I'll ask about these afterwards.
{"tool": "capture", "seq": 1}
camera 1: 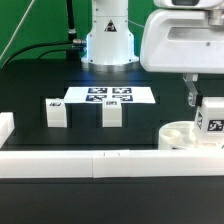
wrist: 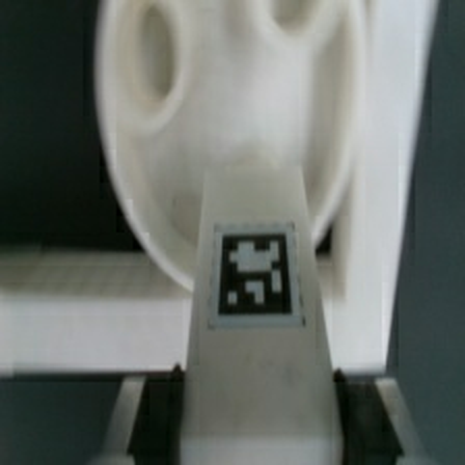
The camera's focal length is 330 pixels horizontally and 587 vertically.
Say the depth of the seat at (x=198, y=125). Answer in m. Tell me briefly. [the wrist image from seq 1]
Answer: 0.149 m.
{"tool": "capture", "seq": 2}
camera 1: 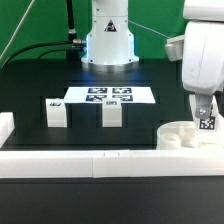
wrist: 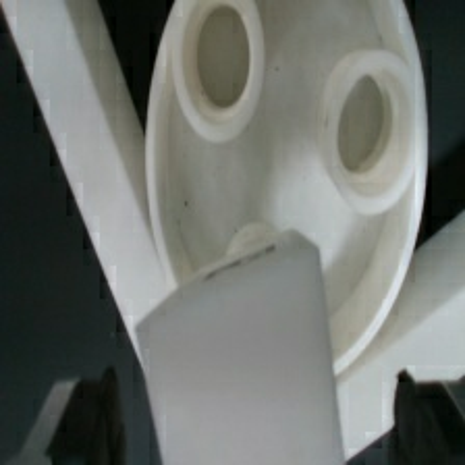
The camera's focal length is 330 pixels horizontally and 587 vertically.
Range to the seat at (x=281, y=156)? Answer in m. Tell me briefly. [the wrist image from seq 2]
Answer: 0.141 m.
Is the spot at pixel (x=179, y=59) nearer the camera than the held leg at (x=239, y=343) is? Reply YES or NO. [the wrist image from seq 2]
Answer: NO.
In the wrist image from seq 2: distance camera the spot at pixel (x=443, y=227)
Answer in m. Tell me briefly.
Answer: Close to 0.150 m.
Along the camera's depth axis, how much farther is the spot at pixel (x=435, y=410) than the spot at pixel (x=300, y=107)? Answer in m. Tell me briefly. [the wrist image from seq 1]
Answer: By about 0.038 m.
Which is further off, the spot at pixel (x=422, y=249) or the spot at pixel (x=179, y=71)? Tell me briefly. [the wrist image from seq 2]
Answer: Looks like the spot at pixel (x=422, y=249).
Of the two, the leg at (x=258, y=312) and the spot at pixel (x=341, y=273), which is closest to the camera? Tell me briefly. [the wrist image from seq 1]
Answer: The leg at (x=258, y=312).
